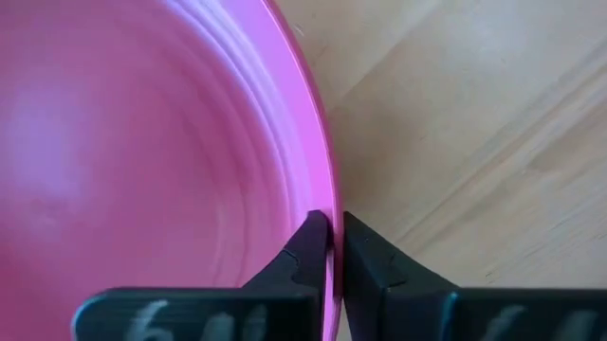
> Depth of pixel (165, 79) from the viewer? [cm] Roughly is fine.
Looks like 12 cm.
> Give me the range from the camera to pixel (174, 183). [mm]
I'd say 129 mm.
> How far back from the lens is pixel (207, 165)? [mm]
Somewhere near 126 mm.
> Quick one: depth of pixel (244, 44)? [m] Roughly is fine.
Around 0.11 m.
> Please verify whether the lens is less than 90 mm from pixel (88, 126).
No.
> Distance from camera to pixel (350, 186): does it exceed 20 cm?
No.
